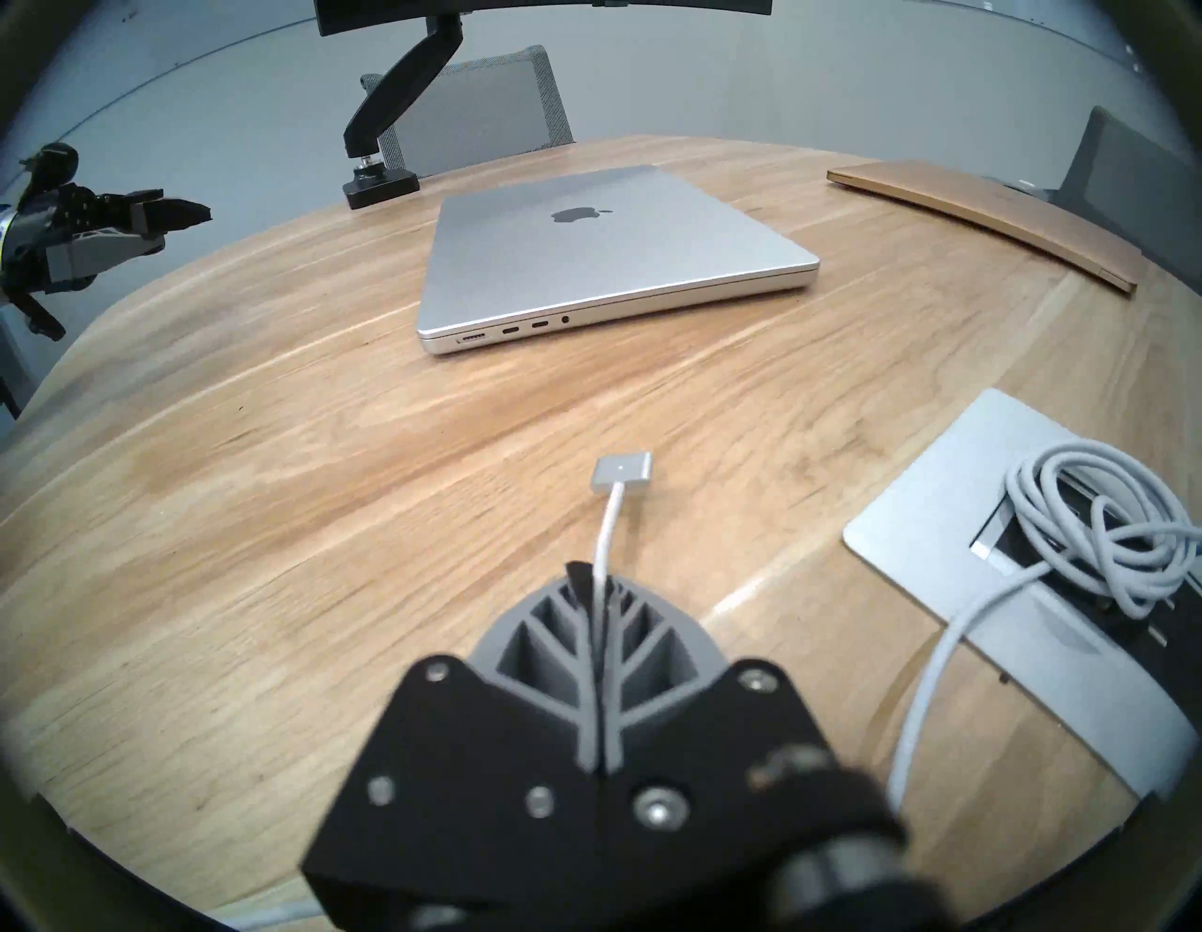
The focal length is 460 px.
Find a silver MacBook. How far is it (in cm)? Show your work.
Pixel: (574, 250)
Opposite edges: (426, 279), (750, 218)
Apparent size = √((750 - 426)² + (279 - 218)²) = 330 px
Real size ≈ 21.6 cm
Depth = focal length × real size / apparent size = 460 × 21.6 / 330 = 30.1 cm
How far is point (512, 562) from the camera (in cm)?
13.7
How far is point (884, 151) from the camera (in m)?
1.789
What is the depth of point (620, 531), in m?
0.141
